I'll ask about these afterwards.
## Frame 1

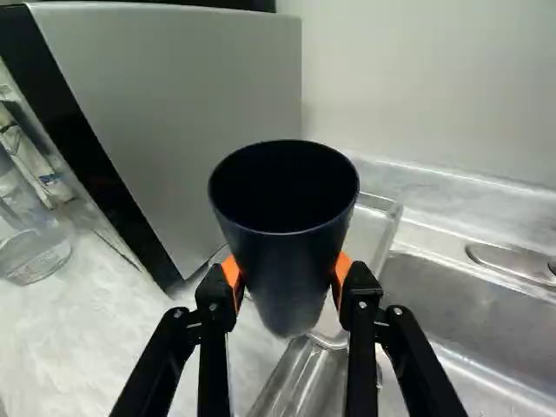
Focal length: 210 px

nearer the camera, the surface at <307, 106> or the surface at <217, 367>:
The surface at <217, 367>
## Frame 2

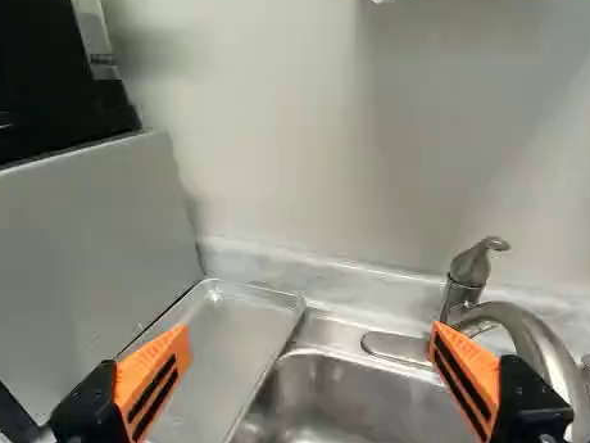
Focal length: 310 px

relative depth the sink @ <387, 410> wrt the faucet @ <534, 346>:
20 cm
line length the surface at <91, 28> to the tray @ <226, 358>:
46 cm
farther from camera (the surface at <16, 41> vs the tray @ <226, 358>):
The tray @ <226, 358>
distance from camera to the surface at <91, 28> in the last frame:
40 cm
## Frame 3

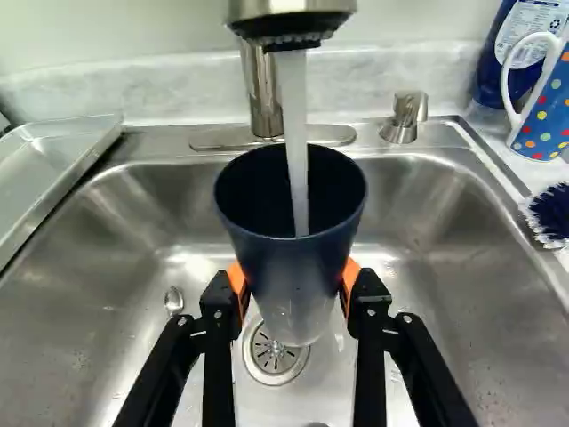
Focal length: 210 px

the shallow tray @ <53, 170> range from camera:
28 cm
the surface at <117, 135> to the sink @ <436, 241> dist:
50 cm
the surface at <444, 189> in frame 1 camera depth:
37 cm
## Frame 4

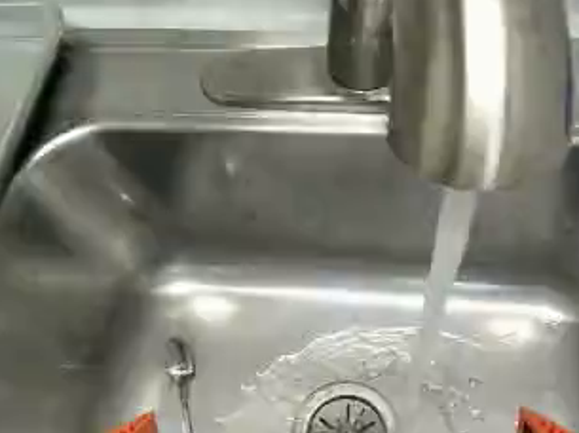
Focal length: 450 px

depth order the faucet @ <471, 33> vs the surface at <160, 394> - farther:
The surface at <160, 394>
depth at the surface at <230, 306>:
48 cm
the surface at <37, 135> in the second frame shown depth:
34 cm
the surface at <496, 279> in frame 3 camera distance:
20 cm
